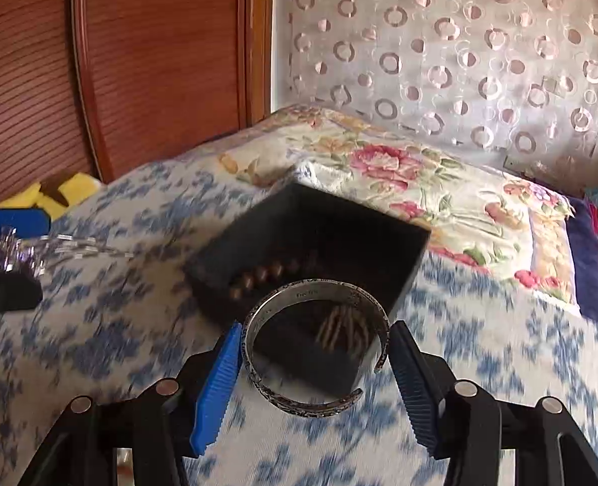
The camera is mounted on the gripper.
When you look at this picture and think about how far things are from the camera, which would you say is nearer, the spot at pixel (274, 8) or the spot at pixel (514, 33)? the spot at pixel (514, 33)
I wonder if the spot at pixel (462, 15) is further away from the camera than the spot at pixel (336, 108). no
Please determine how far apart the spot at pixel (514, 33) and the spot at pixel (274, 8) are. 162 cm
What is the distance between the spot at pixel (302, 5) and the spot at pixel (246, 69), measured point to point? 103 cm
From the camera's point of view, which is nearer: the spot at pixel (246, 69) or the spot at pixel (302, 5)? the spot at pixel (246, 69)
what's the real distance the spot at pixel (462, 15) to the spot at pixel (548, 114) 77 cm
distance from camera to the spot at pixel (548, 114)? 128 cm
